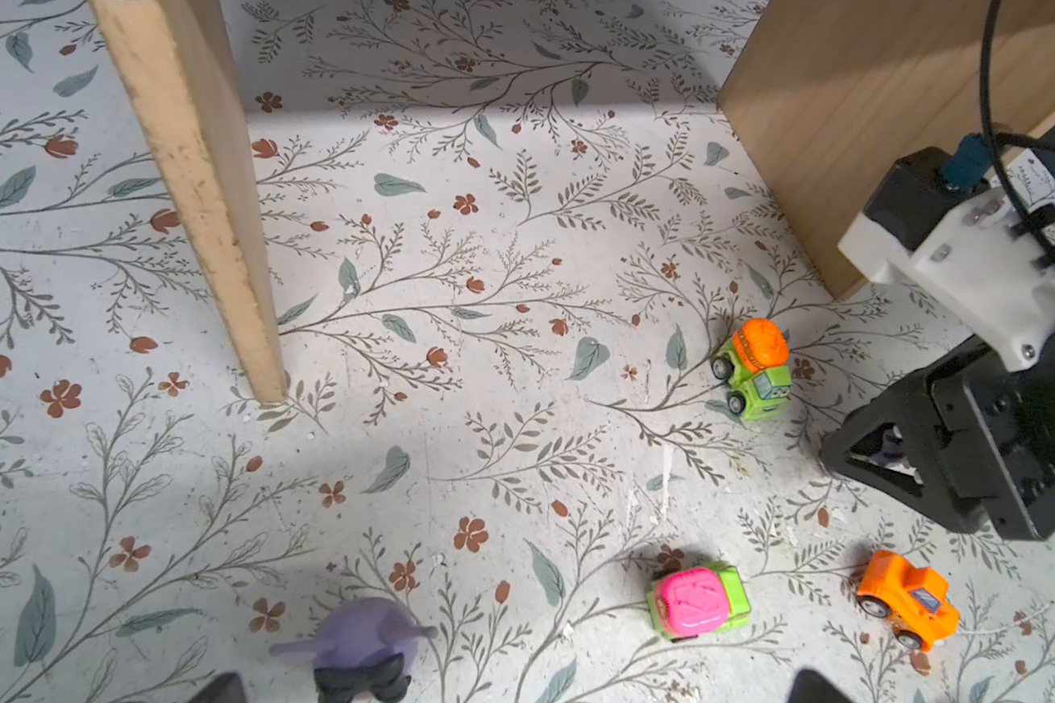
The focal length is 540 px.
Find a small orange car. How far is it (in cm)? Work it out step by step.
Pixel: (899, 592)
Edge pixels: (894, 634), (927, 568)
Apparent span = sqrt((927 - 894)**2 + (634 - 568)**2) = 74 px
Physical span ~ 3.9 cm
Depth = focal length * physical span / apparent span = 540 * 3.9 / 74 = 28.5 cm
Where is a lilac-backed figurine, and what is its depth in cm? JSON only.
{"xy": [363, 649], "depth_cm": 18.8}
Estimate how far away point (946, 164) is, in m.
0.227
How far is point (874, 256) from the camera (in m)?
0.249
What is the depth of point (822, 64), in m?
0.370
